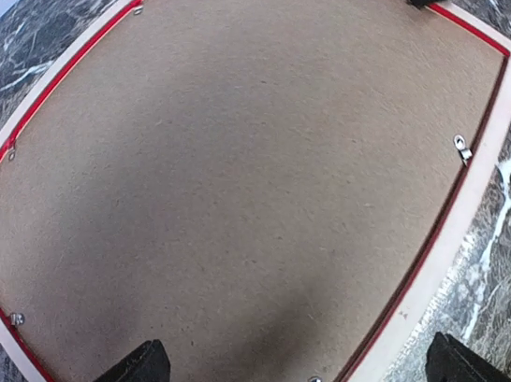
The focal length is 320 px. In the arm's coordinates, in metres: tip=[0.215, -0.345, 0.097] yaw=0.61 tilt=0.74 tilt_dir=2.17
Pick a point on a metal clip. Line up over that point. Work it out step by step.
Metal clip: pixel (462, 148)
Where the gripper would land: (297, 331)
Error right in the image ≈ 0.120 m
Error up in the image ≈ 0.114 m
Image right, in the arm's axes = (cos(yaw), sin(yaw)) = (cos(0.61), sin(0.61)) = (0.820, 0.573)
Image up, in the arm's axes = (-sin(yaw), cos(yaw)) = (-0.573, 0.820)
Move = error right * image right + error up * image up = 0.120 * (0.820, 0.573) + 0.114 * (-0.573, 0.820) = (0.033, 0.162) m
New position = tip + move = (0.215, -0.345) + (0.033, 0.162) = (0.248, -0.183) m
Distance to move = sqrt(0.033^2 + 0.162^2) = 0.165 m
Lined up to begin with (within 0.02 m)? 0.165 >= 0.02, so no
